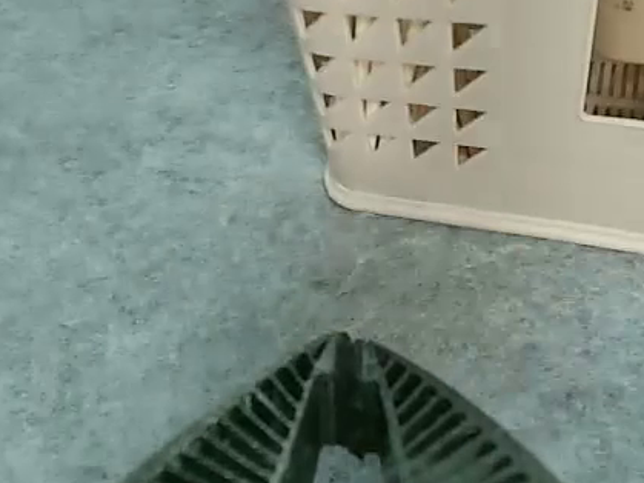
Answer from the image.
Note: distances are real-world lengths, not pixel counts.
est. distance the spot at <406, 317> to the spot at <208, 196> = 99 millimetres
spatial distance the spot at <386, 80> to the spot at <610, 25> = 67 millimetres
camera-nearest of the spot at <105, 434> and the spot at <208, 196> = the spot at <105, 434>
